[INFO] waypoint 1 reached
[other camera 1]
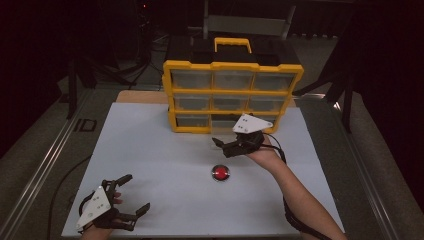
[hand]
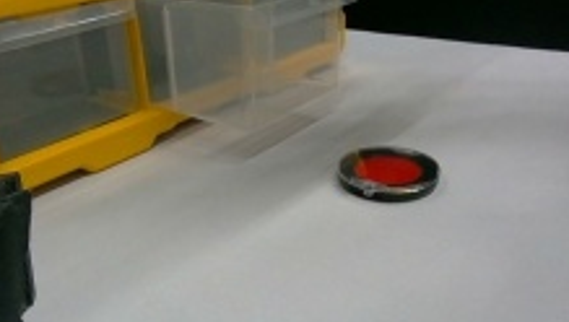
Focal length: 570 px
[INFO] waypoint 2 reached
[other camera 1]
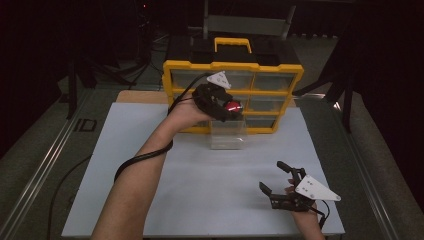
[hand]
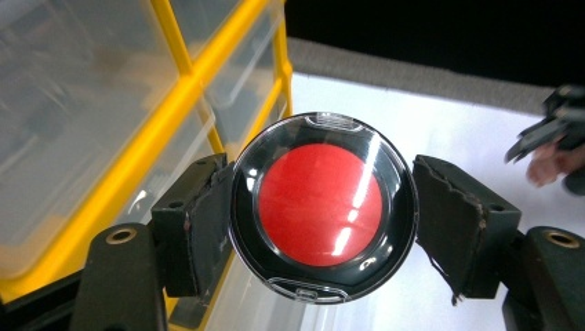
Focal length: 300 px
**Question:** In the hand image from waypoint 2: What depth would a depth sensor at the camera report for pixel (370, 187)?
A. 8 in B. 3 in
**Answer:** B

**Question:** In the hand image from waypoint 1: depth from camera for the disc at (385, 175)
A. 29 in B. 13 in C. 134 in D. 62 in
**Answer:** B

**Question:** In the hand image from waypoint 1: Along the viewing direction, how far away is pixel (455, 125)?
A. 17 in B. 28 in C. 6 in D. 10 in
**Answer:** A

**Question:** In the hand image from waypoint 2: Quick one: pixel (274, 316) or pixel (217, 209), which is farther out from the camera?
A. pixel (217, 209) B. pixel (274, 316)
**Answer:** B

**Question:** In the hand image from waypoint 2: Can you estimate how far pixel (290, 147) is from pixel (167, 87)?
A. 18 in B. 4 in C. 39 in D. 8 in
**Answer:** B

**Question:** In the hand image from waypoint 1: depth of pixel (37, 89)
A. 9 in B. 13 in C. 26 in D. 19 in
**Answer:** B

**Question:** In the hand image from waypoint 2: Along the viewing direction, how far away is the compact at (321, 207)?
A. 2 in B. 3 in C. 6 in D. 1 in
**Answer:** B

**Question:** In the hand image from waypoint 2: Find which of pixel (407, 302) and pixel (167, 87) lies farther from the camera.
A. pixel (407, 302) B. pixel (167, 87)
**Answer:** A

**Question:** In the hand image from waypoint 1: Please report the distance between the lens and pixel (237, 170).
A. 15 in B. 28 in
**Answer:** A

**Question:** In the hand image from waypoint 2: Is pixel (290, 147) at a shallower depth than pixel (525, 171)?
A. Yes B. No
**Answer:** A

